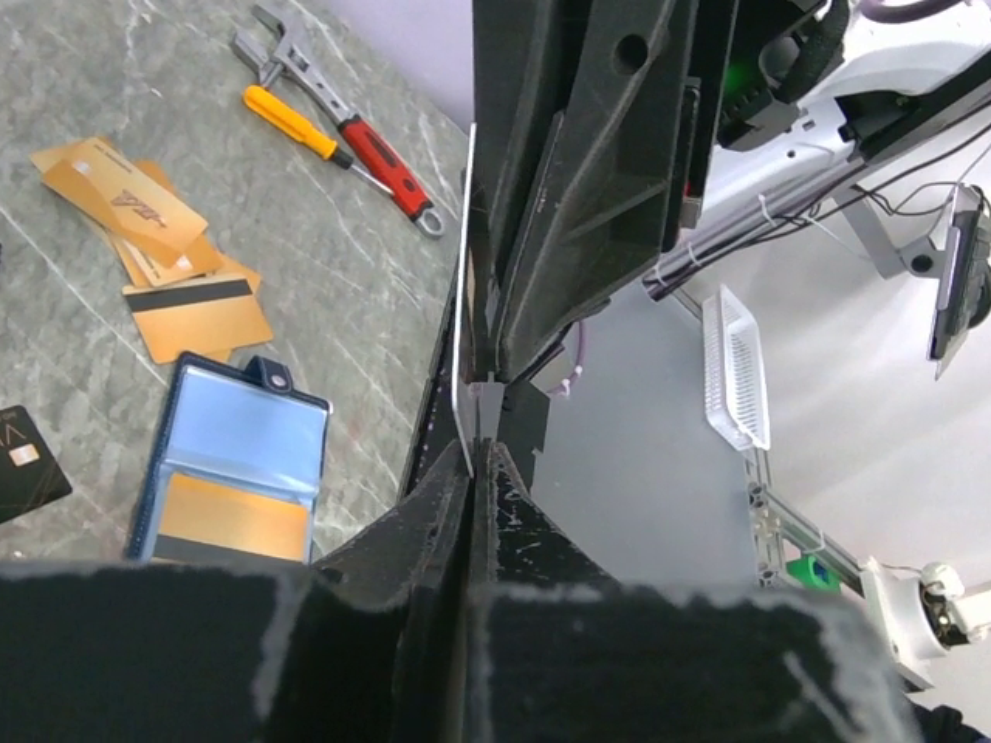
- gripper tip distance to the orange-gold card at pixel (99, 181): 39.3 cm
